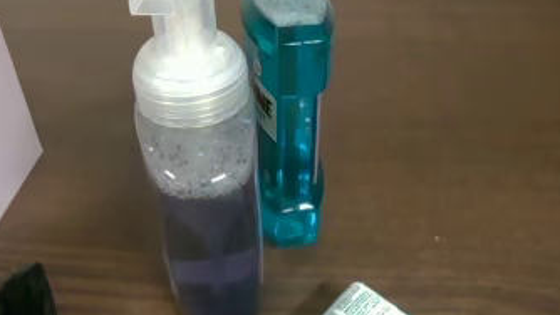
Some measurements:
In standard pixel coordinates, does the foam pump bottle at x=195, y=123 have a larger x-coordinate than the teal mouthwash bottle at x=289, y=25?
no
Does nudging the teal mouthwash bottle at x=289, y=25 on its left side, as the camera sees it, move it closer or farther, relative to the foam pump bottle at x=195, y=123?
farther
